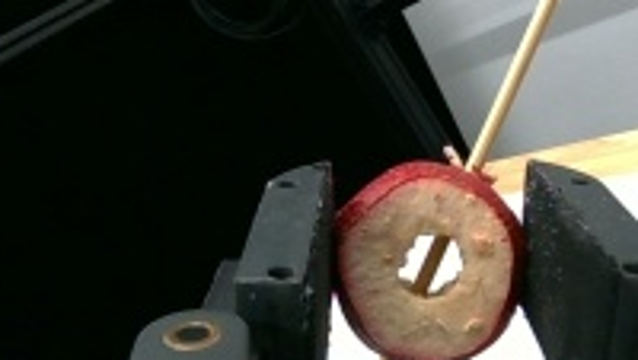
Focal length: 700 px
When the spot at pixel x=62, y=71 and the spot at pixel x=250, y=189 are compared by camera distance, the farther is the spot at pixel x=250, y=189.
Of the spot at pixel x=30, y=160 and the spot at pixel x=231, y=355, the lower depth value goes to the spot at pixel x=231, y=355.
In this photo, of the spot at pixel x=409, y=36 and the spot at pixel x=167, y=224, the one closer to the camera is the spot at pixel x=167, y=224.
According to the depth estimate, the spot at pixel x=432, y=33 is 1.8 metres from the camera.
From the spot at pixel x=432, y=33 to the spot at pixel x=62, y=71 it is 0.9 metres.
